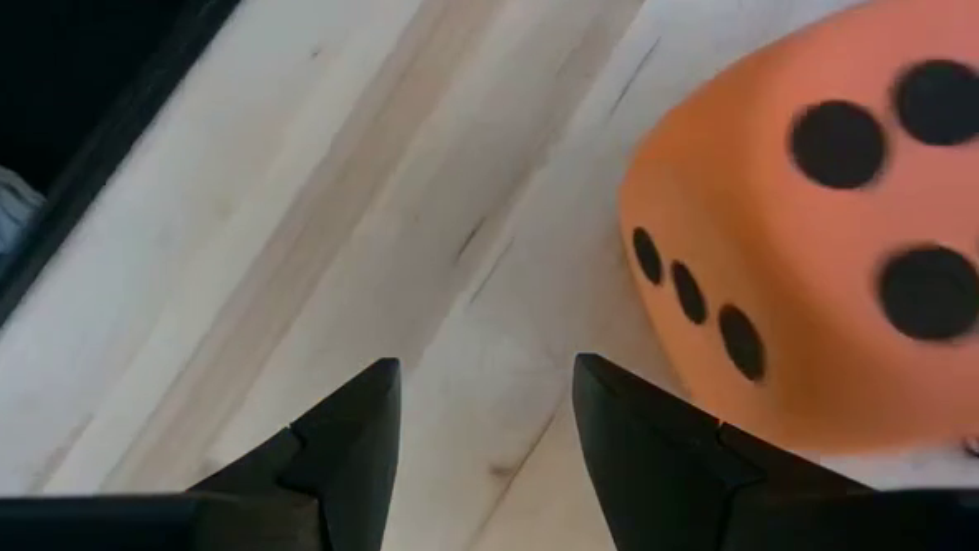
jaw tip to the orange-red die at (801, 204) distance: 0.063 m.
